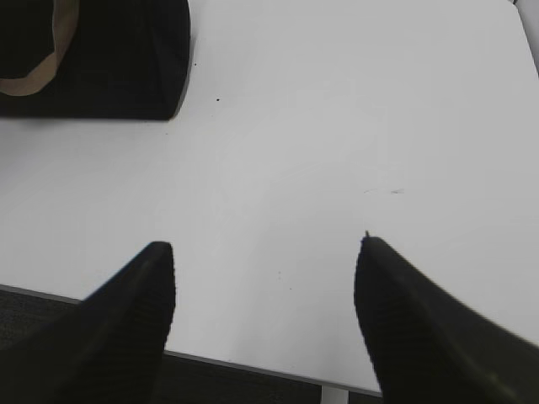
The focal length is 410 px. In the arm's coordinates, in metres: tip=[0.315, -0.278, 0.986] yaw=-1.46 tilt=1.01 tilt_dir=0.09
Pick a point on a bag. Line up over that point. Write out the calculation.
Bag: at (38, 29)
Where the gripper would land: (252, 384)
Gap right in the image ≈ -0.189 m
Gap up in the image ≈ 0.272 m
Image right, in the arm's axes = (cos(yaw), sin(yaw)) = (cos(-1.46), sin(-1.46)) = (0.111, -0.994)
Image up, in the arm's axes = (-sin(yaw), cos(yaw)) = (0.994, 0.111)
Move = gap right · image right + gap up · image up = -0.189 · (0.111, -0.994) + 0.272 · (0.994, 0.111) = (0.249, 0.218) m
Goal = tip + move = (0.315, -0.278) + (0.249, 0.218) = (0.564, -0.060) m
Distance to move = √(0.249² + 0.218²) = 0.331 m
Lined up already (within 0.02 m)? 0.331 ≥ 0.02, so no
